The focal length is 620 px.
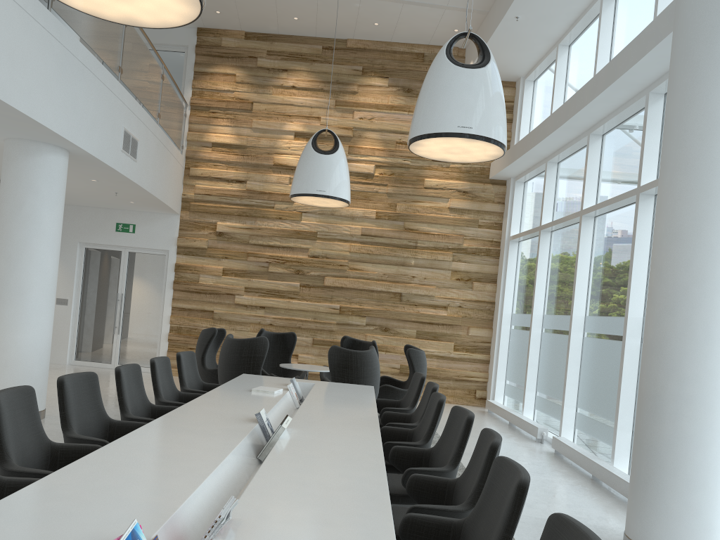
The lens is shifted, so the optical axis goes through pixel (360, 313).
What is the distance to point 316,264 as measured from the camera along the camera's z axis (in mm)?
11833

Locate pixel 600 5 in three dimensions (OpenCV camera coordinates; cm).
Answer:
(322, -410, 833)

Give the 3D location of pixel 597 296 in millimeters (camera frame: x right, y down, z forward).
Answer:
(3031, -215, 7963)

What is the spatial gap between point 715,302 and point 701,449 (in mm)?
1012

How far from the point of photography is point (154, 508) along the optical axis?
95.4 inches

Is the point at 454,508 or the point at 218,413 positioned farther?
the point at 218,413

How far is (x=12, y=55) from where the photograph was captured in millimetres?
5482

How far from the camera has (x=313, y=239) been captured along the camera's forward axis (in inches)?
466

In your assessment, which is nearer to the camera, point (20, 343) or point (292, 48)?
point (20, 343)

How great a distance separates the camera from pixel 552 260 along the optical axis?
9.71 meters

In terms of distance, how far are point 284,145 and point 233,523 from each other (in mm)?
10388

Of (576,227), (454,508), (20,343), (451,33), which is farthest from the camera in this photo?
(451,33)

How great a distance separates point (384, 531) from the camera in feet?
7.88

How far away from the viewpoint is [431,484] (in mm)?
3727

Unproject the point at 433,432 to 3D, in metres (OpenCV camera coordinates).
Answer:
(0.56, 0.91, 4.74)

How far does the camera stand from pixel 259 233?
11.9m

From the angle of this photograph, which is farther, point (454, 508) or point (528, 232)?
point (528, 232)

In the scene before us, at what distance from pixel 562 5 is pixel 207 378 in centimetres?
725

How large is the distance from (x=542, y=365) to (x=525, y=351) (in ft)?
2.75

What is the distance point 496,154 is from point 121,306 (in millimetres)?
8853

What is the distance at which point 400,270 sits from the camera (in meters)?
11.8

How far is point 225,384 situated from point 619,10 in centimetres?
691

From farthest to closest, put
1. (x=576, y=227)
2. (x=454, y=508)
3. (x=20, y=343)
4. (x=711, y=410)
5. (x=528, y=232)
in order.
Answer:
1. (x=528, y=232)
2. (x=576, y=227)
3. (x=20, y=343)
4. (x=711, y=410)
5. (x=454, y=508)
